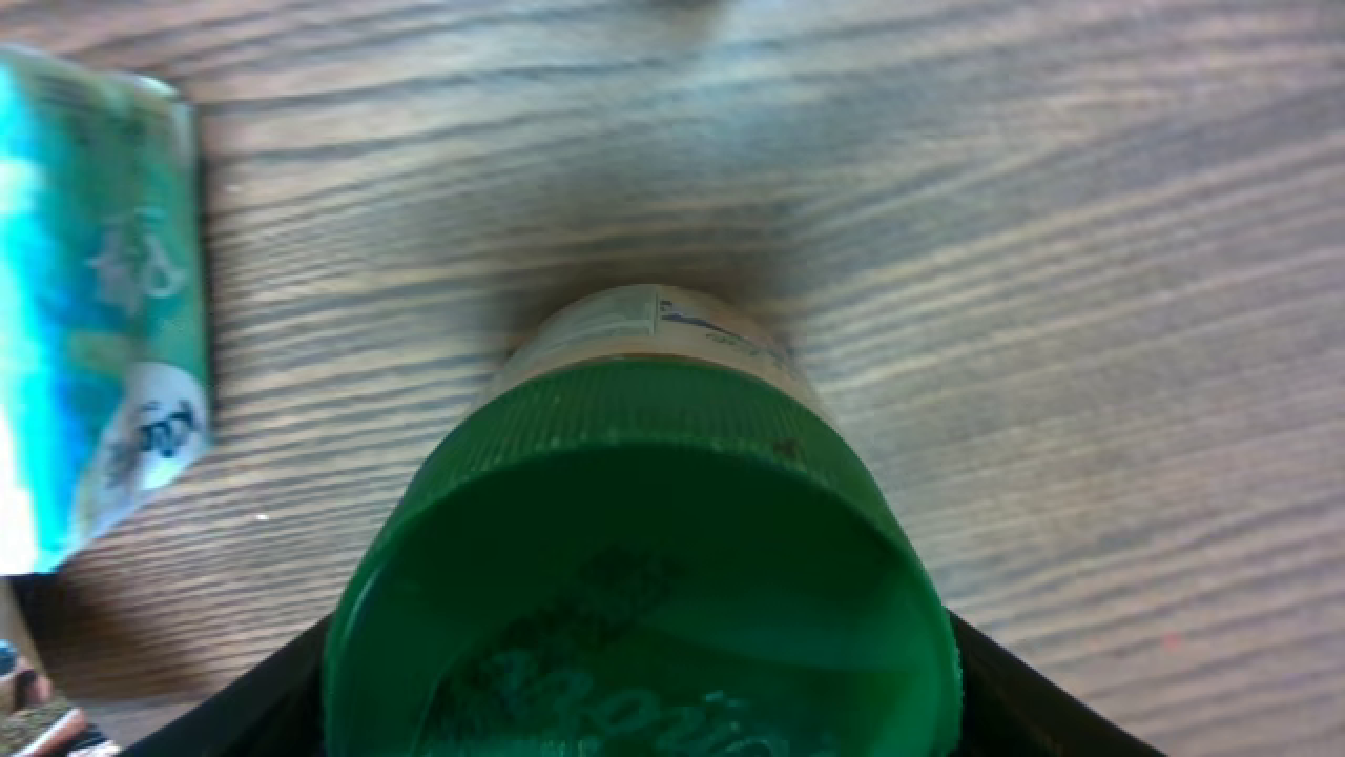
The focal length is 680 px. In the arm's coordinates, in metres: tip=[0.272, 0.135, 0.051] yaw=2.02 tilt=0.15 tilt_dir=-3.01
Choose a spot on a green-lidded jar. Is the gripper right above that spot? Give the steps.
Green-lidded jar: pixel (642, 589)
Spot straight below the gripper: (654, 459)
Error right in the picture: about -0.003 m
Error up in the picture: about 0.022 m (measured in the arm's xy plane; from this camera angle, the point appears below the landing spot)
Picture right, in the arm's axes = (cos(yaw), sin(yaw)) = (cos(2.02), sin(2.02)) = (-0.434, 0.901)
Picture up, in the arm's axes = (-sin(yaw), cos(yaw)) = (-0.901, -0.434)
Move = error right * picture right + error up * picture up = -0.003 * (-0.434, 0.901) + 0.022 * (-0.901, -0.434) = (-0.019, -0.012) m
New position = tip + move = (0.272, 0.135) + (-0.019, -0.012) = (0.253, 0.123) m
Length of the move = sqrt((-0.019)^2 + (-0.012)^2) = 0.022 m
Lined up (within 0.02 m)? 0.022 >= 0.02, so no
